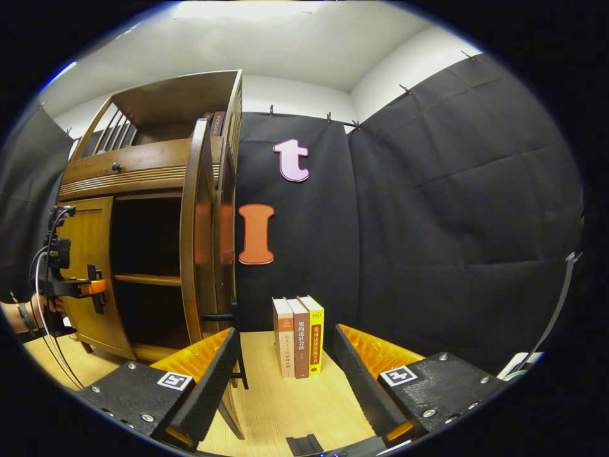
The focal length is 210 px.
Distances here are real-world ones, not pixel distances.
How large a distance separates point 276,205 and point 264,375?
2.883ft

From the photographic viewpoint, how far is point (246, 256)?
3.148 ft

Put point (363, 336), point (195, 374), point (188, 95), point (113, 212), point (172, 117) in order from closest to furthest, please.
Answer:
point (195, 374), point (363, 336), point (113, 212), point (188, 95), point (172, 117)

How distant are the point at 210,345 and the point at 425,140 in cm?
107.0

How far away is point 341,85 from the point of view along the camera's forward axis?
1867mm

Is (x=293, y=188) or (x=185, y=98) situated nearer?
(x=185, y=98)

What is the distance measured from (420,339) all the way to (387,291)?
0.343m

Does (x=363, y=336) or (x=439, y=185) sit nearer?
(x=363, y=336)

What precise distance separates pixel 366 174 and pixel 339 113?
118.8cm

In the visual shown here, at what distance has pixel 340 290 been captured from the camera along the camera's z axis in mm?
1063

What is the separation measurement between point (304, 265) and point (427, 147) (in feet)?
3.003

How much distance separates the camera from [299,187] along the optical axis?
108.7 centimetres

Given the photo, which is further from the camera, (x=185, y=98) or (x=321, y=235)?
(x=321, y=235)

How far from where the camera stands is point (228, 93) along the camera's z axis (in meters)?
0.652

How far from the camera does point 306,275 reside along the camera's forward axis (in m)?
1.035

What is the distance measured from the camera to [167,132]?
0.765 meters

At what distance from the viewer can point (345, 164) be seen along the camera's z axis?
3.893 ft

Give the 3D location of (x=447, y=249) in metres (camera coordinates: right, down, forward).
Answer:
(0.579, 0.090, 0.663)

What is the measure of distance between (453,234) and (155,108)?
1.452 m

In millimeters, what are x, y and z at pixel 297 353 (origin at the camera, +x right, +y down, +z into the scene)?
(-10, 417, 494)

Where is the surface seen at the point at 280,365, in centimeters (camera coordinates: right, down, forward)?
(-6.1, 49.2, 50.0)

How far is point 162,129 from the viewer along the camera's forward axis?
75.6 centimetres

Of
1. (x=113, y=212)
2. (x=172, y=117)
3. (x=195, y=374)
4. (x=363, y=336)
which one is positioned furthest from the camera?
(x=172, y=117)
